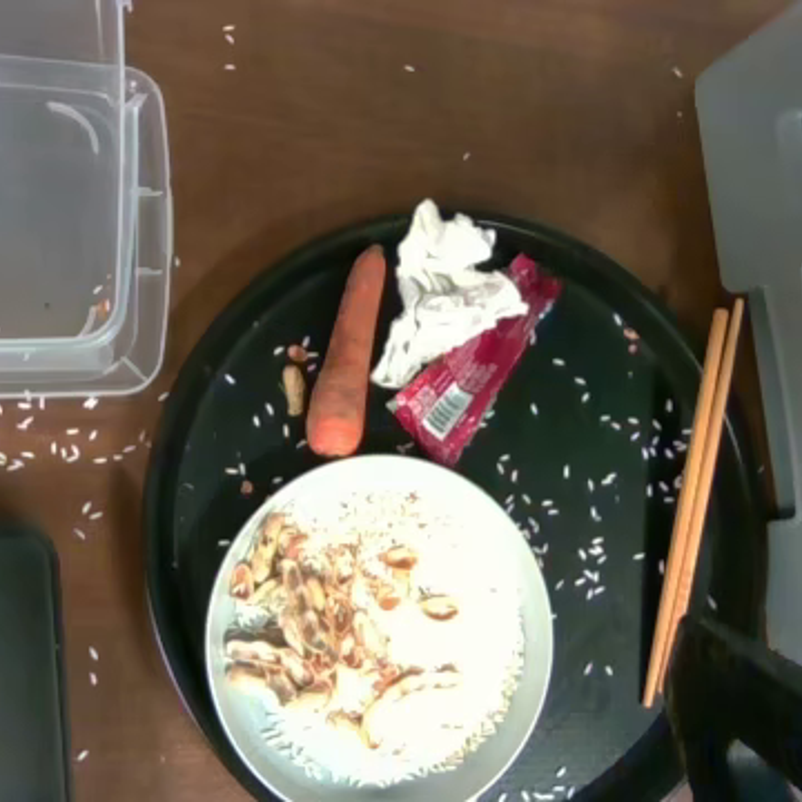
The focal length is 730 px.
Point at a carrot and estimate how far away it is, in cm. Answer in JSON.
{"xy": [337, 397], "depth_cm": 38.3}
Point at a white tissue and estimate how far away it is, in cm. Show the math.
Pixel: (462, 299)
Edge pixels: (401, 292), (510, 315)
Size in the image = sqrt((510 - 401)^2 + (315 - 292)^2) = 111 px
Actual size ≈ 6.3 cm
Depth = focal length * actual size / size in the image = 730 * 6.3 / 111 = 41.4 cm
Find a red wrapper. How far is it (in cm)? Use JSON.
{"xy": [442, 404], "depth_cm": 41.5}
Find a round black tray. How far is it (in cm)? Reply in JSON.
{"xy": [600, 749], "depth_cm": 40.9}
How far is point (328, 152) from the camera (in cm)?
44.2
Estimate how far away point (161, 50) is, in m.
0.431
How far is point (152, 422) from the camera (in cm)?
39.0
